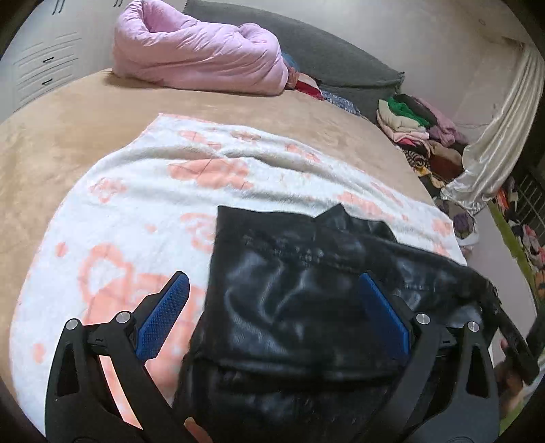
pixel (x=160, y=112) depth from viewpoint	43.7 cm
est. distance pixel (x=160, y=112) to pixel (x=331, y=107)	119.9 cm
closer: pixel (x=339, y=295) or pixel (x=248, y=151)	Pixel (x=339, y=295)
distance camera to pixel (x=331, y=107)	127.4 cm
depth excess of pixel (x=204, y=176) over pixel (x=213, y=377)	19.3 cm
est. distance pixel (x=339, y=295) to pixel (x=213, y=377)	16.3 cm
